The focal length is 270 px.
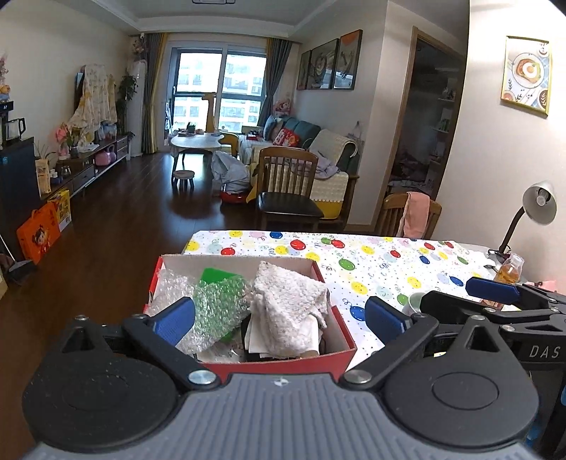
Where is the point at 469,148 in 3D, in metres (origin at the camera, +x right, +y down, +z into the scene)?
(0.994, -0.464, 1.073)

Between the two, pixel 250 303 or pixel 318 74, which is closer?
pixel 250 303

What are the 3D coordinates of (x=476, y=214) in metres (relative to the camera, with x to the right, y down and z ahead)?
(0.987, -0.109, 1.064)

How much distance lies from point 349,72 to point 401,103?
2.224 feet

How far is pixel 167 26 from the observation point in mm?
2937

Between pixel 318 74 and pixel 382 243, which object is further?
pixel 318 74

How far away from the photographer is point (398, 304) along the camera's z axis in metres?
0.548

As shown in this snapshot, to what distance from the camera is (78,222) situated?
190.4 cm

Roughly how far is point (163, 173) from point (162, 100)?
1.758 metres

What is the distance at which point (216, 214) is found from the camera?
242.1 cm

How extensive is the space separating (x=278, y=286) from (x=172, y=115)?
16.201 feet

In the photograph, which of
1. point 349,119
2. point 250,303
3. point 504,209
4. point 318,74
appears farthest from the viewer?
point 318,74

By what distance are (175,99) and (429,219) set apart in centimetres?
461.5

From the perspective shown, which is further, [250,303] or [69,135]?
[69,135]

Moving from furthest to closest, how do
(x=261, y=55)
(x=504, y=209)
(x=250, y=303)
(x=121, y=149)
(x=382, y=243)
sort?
(x=261, y=55) > (x=121, y=149) > (x=504, y=209) > (x=382, y=243) > (x=250, y=303)

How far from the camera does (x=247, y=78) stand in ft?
13.746

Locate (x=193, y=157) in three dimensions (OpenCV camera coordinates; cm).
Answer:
(-139.0, -126.2, 395.5)

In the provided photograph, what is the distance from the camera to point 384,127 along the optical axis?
2.078 meters

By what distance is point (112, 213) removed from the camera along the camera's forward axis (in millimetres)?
2167

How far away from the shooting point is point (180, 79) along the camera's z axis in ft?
13.060

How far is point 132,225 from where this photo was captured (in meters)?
2.024

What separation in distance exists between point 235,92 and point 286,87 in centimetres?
93.9

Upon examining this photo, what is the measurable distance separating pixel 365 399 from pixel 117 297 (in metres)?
1.616
